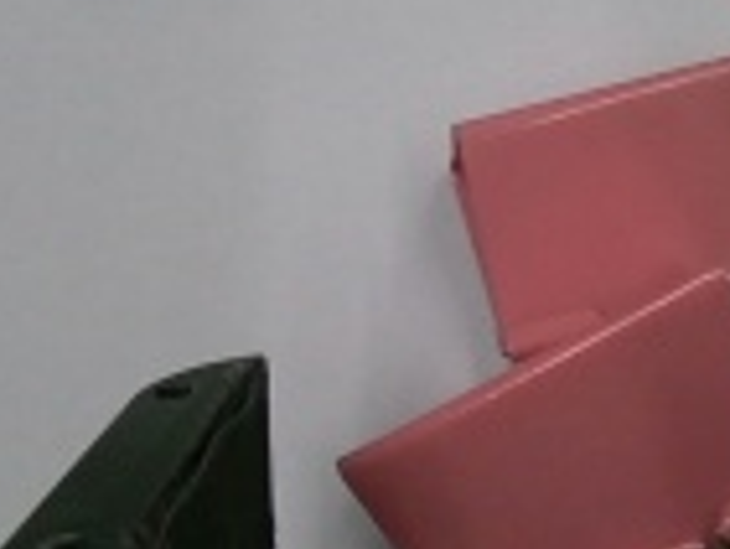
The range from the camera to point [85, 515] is 7 centimeters.
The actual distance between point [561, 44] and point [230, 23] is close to 4 centimeters.
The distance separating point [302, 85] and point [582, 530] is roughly 7 centimeters.
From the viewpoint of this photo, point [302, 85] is 15 centimeters away.
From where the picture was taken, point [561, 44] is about 15 centimeters away.
